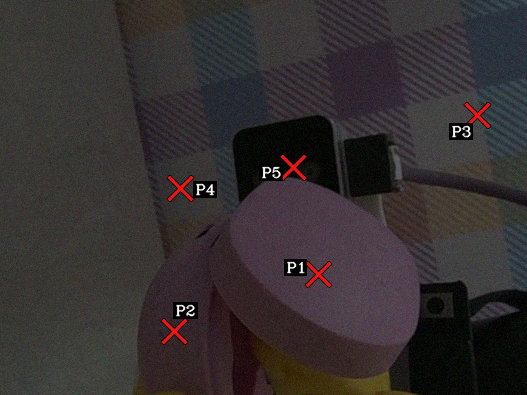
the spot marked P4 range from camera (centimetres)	74.3
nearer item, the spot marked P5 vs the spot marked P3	spot marked P5
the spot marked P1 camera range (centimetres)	9.1
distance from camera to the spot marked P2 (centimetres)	9.0
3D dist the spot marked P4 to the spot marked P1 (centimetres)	66.5
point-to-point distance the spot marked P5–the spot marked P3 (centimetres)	54.0
